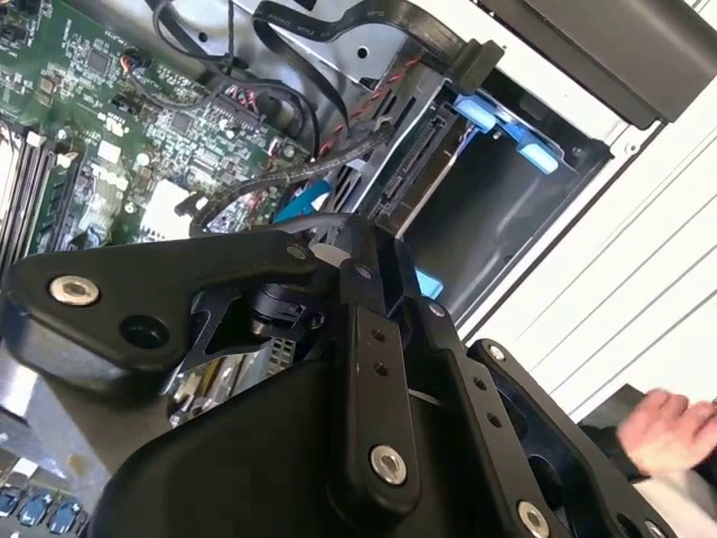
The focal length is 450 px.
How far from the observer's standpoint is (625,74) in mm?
147

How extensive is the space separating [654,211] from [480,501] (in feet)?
1.180

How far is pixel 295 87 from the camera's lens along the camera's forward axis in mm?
296

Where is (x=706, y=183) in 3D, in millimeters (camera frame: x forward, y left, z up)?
(335, -266, 64)

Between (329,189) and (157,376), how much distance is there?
0.189 metres

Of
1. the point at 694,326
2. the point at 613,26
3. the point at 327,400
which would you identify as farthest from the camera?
the point at 694,326

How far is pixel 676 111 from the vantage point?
0.151 metres

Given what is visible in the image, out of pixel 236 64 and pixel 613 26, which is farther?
pixel 236 64

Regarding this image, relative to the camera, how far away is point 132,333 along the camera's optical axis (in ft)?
0.231

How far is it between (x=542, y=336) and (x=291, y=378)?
37.8 centimetres

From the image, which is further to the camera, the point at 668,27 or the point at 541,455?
the point at 668,27

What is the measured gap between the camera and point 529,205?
0.671ft

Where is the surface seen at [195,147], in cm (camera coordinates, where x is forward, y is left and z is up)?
(30.8, 11.2, 8.3)

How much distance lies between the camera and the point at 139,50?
278 millimetres

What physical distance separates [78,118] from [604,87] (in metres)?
0.315

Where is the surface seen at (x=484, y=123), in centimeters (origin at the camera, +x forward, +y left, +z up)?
(16.5, -4.8, 5.3)

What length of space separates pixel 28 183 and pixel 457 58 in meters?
0.315

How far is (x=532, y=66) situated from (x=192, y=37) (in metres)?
0.231

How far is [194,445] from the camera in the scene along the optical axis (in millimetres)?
62

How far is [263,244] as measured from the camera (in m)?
0.107

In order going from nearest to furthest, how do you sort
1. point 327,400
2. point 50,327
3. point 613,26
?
point 50,327 → point 327,400 → point 613,26

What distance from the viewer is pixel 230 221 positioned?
1.080 ft

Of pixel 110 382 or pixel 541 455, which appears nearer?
pixel 110 382
